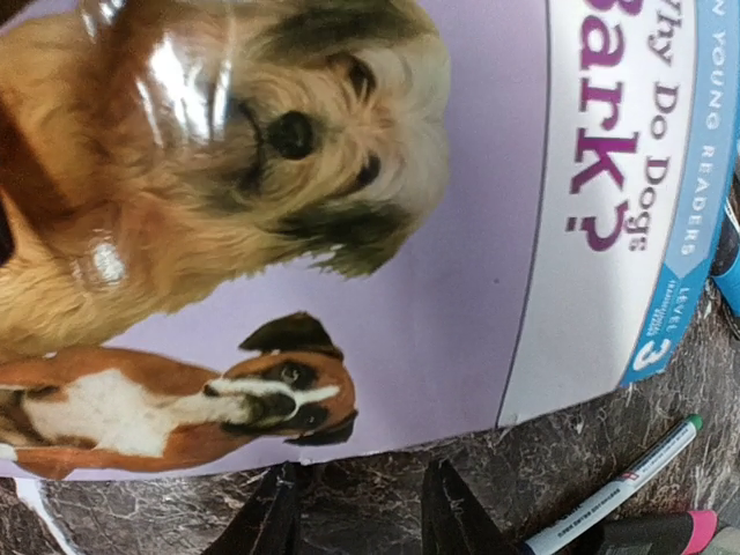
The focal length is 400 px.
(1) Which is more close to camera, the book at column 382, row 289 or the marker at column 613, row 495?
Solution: The book.
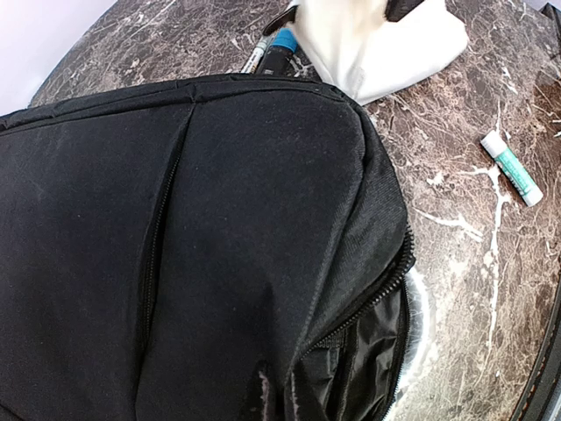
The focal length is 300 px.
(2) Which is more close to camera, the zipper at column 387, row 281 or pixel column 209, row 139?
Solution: The zipper at column 387, row 281.
